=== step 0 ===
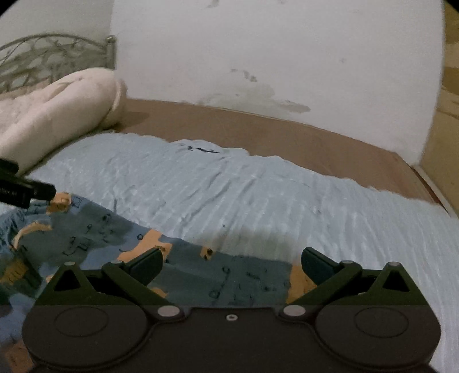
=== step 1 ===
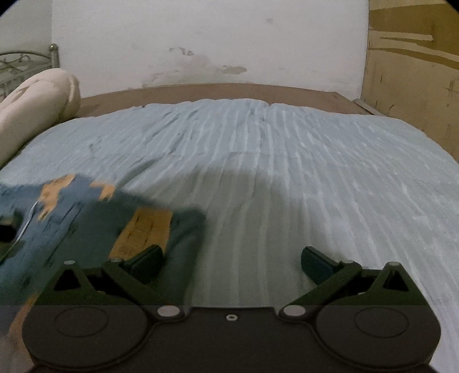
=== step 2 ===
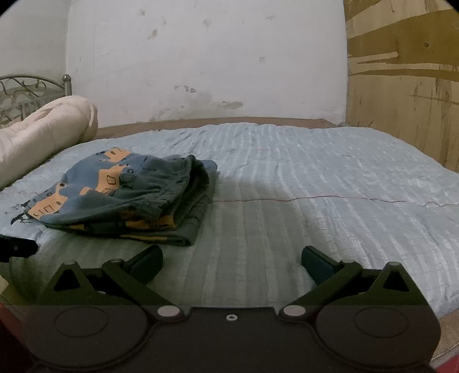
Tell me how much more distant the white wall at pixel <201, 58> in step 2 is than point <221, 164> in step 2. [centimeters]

92.6 centimeters.

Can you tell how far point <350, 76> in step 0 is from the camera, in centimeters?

90.1 centimeters.

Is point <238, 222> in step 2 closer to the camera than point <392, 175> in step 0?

Yes.

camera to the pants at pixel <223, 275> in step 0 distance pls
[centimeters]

21.8 centimeters.

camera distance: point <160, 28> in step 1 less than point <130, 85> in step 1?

Yes.

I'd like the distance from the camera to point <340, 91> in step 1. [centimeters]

111.3 centimeters.

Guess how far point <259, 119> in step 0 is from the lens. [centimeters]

106.2 centimeters.

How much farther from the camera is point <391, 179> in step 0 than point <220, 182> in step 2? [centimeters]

37.0 centimeters.

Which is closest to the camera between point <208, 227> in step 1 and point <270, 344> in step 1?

Point <270, 344> in step 1.

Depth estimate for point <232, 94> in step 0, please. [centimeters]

121.7 centimeters.

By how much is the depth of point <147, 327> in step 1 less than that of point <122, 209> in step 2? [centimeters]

10.1 centimeters.

